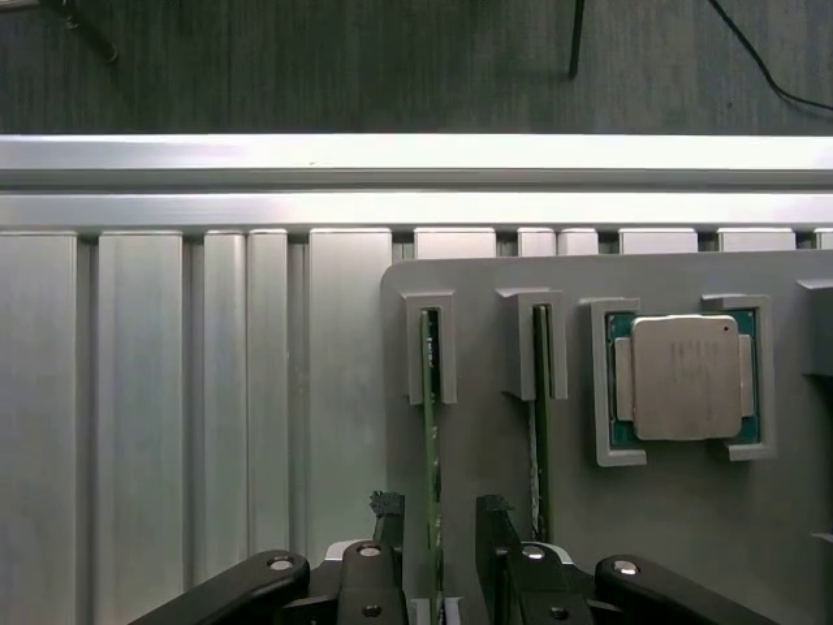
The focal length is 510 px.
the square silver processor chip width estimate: 1.5 inches
